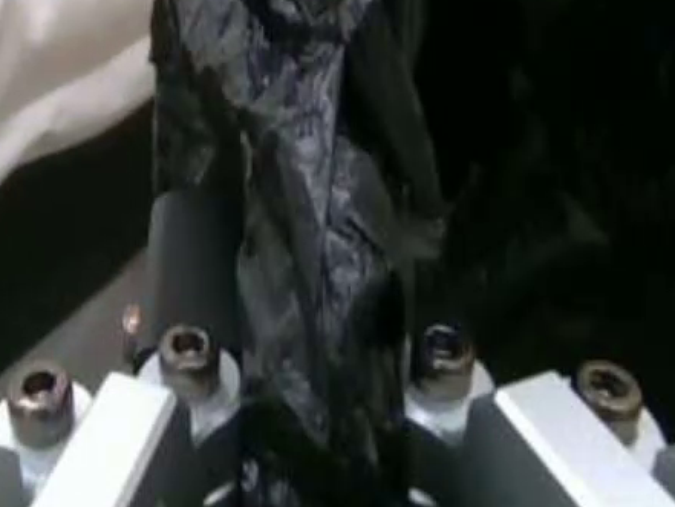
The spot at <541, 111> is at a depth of 19.8 cm.
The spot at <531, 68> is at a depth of 19.0 cm.
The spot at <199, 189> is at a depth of 11.8 cm.
